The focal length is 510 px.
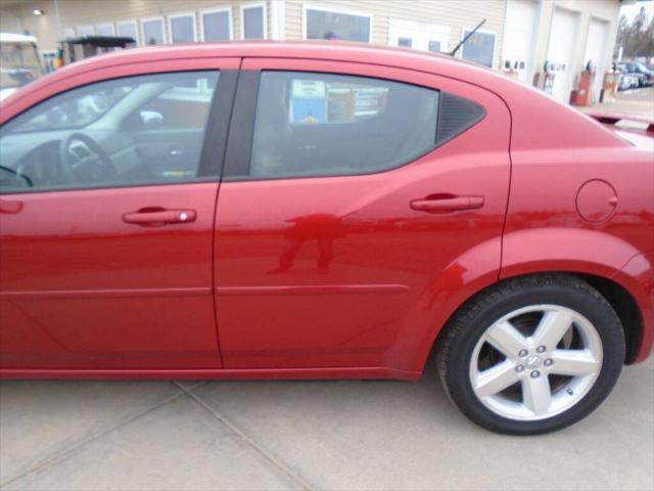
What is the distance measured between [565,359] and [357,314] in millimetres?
899

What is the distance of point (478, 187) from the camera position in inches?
75.7

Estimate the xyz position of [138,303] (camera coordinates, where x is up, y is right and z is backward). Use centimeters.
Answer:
(-23, -75, -204)

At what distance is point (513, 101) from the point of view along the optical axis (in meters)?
2.00

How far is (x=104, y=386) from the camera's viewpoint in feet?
8.58

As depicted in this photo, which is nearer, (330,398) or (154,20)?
(330,398)

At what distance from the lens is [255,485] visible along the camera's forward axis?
1992mm

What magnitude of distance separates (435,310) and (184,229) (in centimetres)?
102

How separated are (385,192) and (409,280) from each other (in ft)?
1.17

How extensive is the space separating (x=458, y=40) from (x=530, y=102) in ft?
41.7

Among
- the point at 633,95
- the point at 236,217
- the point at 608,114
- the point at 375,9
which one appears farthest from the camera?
the point at 633,95

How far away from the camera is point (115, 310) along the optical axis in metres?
2.05

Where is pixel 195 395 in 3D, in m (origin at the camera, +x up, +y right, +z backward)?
(-0.74, -0.65, -2.54)

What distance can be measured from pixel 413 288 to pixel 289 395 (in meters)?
0.94

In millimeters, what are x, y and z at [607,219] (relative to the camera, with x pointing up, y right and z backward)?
(99, 1066, -1946)

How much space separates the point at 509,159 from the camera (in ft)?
6.40

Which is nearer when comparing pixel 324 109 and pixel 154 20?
pixel 324 109

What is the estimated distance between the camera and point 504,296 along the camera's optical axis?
2.01m

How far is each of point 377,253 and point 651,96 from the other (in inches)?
1123

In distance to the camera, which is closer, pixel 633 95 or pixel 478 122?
pixel 478 122

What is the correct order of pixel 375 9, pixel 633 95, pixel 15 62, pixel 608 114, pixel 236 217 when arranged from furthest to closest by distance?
1. pixel 633 95
2. pixel 375 9
3. pixel 15 62
4. pixel 608 114
5. pixel 236 217

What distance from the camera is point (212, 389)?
2.58m

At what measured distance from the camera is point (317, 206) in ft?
6.26
